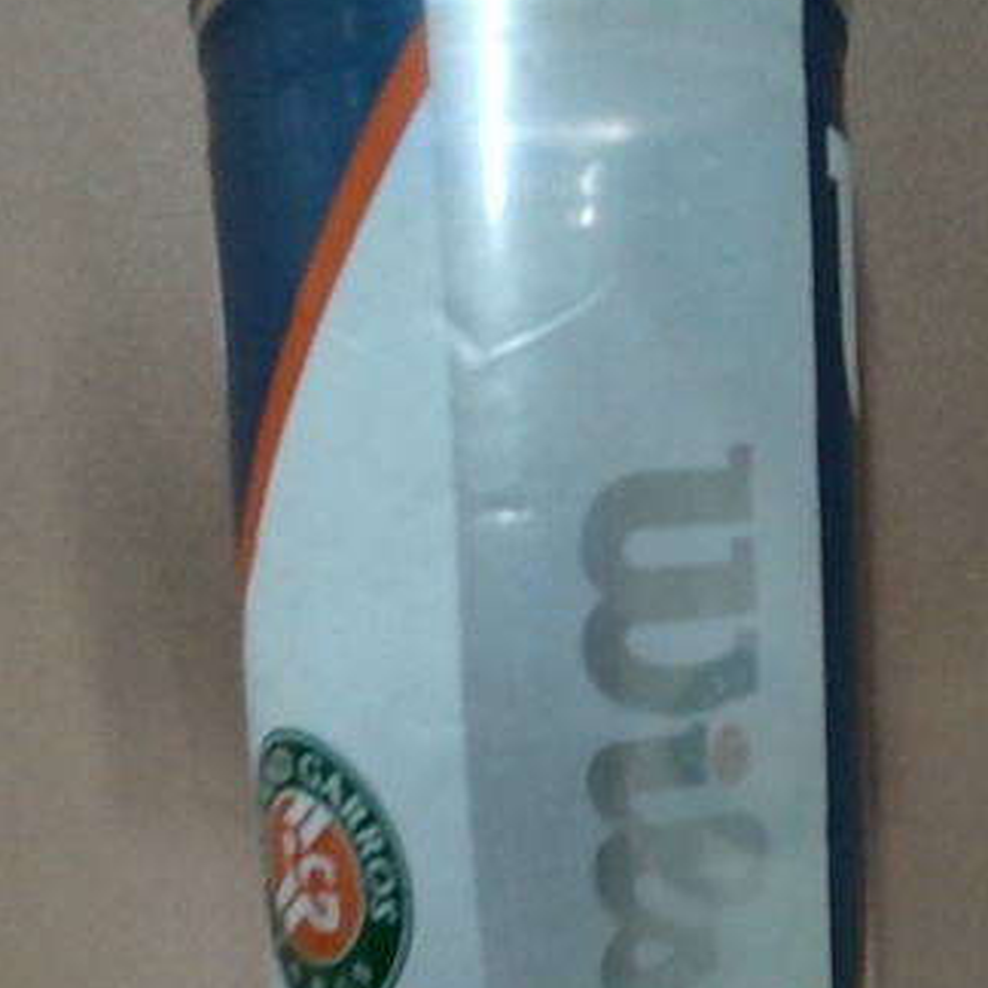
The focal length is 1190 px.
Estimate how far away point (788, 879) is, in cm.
12.1
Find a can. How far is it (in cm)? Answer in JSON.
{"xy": [535, 147], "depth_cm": 10.7}
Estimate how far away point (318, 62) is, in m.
0.110
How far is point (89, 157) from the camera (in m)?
0.176
